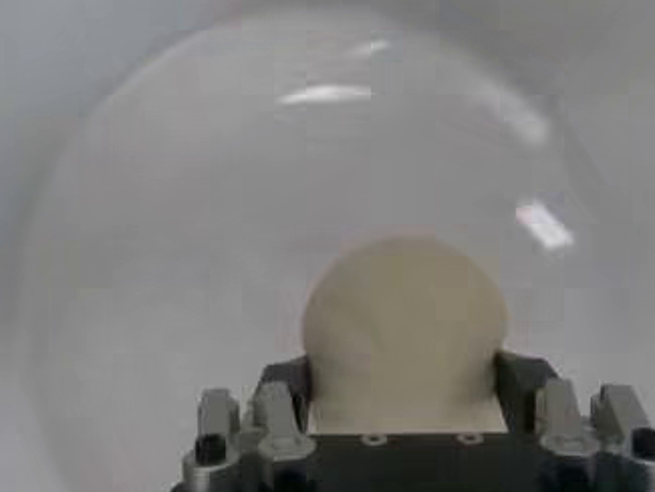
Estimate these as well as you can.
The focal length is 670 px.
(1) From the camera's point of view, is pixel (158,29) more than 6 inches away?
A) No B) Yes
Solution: B
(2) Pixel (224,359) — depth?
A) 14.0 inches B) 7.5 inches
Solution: A
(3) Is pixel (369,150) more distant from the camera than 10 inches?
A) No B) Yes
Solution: B
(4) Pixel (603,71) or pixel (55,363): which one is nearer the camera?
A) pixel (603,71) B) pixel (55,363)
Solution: B
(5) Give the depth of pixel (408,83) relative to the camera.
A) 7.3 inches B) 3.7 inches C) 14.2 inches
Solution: C
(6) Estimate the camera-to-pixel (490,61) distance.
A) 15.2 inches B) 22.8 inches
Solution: A
